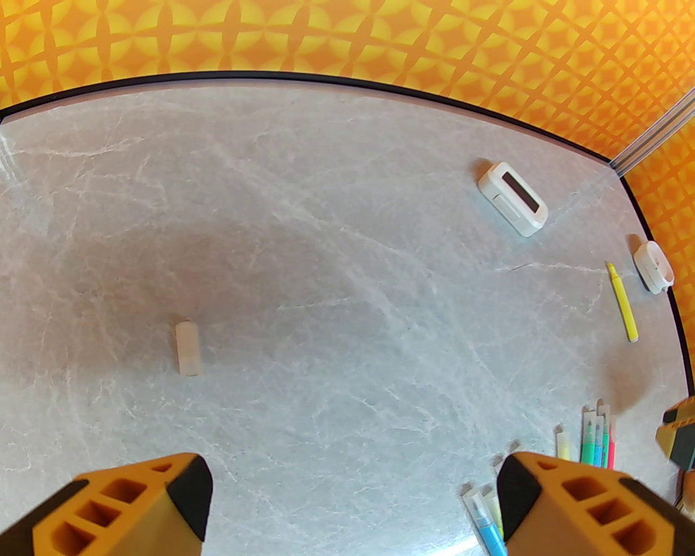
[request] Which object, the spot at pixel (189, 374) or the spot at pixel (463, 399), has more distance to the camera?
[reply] The spot at pixel (463, 399).
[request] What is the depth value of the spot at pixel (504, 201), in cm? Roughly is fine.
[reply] Roughly 37 cm.
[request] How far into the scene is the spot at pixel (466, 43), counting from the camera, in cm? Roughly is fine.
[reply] Roughly 37 cm.
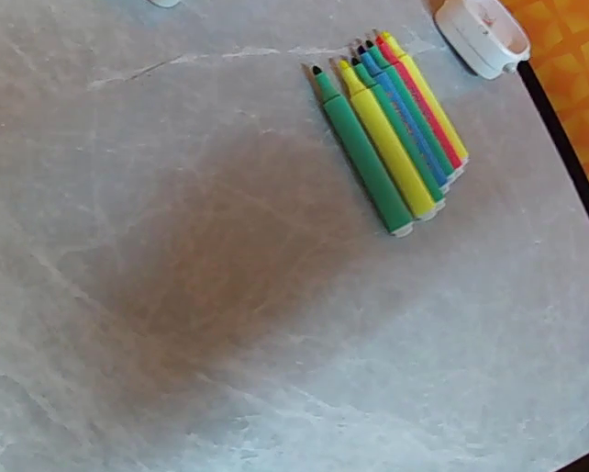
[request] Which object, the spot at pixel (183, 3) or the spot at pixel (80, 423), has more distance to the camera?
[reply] The spot at pixel (183, 3).
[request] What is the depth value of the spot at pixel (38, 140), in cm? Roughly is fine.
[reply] Roughly 26 cm.
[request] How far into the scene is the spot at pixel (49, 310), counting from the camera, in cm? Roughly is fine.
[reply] Roughly 24 cm.
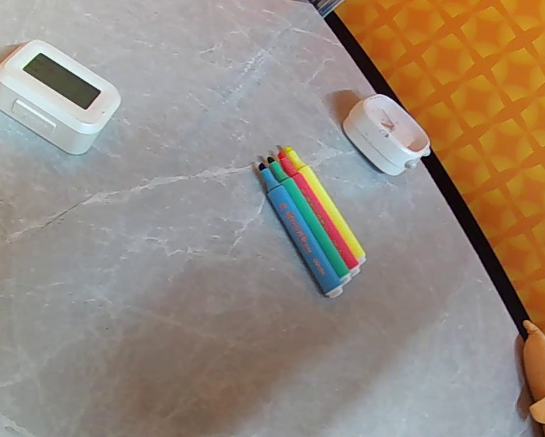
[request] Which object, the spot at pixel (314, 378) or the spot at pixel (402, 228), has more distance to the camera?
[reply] The spot at pixel (402, 228).
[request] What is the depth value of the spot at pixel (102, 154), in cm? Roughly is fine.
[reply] Roughly 32 cm.
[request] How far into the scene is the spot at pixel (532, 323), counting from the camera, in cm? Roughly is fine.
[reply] Roughly 60 cm.
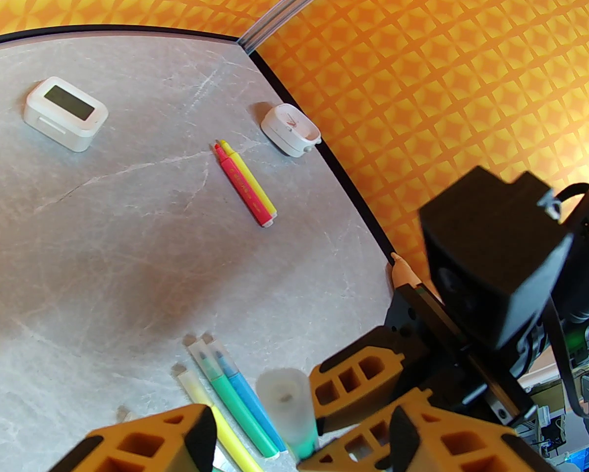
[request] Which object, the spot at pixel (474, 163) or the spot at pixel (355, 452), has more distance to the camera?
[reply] The spot at pixel (474, 163).
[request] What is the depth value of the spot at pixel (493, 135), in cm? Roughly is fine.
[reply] Roughly 55 cm.
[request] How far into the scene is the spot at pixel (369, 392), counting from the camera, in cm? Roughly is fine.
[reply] Roughly 13 cm.
